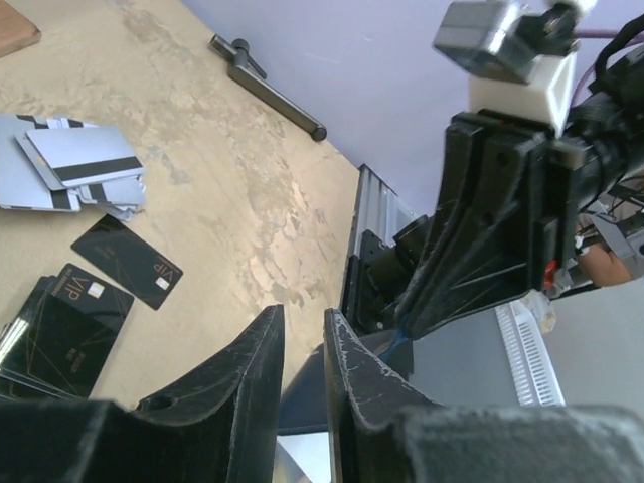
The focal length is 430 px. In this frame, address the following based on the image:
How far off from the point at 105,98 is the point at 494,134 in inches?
16.06

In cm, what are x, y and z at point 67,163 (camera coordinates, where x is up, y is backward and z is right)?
(6.3, -34.7, -20.4)

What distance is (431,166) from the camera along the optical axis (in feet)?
2.71

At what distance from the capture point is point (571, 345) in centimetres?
272.6

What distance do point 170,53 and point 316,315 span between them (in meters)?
0.41

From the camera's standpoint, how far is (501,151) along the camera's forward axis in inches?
8.43

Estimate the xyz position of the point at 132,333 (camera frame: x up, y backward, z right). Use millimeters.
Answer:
(-73, -341, -150)

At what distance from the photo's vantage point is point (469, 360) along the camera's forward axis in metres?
0.71

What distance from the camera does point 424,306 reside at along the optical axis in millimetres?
247

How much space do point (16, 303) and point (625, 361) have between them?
296.0cm

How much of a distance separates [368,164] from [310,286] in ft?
1.26

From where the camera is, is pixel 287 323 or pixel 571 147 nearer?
pixel 571 147

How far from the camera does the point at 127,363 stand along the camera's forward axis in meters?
0.33

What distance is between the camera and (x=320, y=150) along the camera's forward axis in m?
0.76

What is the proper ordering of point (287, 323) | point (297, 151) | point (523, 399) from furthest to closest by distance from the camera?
point (523, 399) → point (297, 151) → point (287, 323)

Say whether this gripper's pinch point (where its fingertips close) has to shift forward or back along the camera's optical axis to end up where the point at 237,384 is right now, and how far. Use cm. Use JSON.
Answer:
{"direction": "back", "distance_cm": 6.7}

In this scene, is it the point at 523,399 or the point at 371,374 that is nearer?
the point at 371,374

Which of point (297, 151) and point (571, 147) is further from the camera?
point (297, 151)

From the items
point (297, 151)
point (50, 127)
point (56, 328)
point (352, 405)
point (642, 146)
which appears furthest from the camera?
point (297, 151)

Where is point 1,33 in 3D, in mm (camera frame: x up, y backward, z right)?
(190, -394, -293)

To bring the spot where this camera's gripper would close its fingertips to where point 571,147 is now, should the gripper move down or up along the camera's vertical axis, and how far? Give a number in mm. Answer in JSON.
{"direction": "up", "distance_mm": 71}

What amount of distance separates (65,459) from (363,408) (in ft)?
0.15

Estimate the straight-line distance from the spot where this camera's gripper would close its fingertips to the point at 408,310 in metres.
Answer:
0.12

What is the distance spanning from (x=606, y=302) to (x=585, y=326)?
0.20 m

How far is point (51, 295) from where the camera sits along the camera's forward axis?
0.950ft

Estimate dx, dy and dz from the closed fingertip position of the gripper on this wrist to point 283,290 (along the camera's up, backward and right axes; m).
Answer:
(-0.030, -0.346, -0.038)

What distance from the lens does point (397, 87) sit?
0.74 metres
